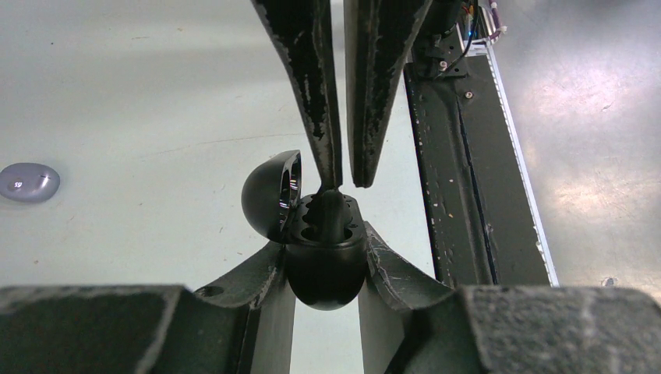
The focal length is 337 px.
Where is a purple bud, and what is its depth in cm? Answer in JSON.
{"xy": [29, 181], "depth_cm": 39.2}
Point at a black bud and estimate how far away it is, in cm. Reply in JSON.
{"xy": [333, 216], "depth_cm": 9.5}
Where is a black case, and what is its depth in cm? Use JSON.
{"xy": [324, 276], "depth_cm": 9.3}
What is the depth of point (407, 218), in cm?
39.7
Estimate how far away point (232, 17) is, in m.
0.515
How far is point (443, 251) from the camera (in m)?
0.380
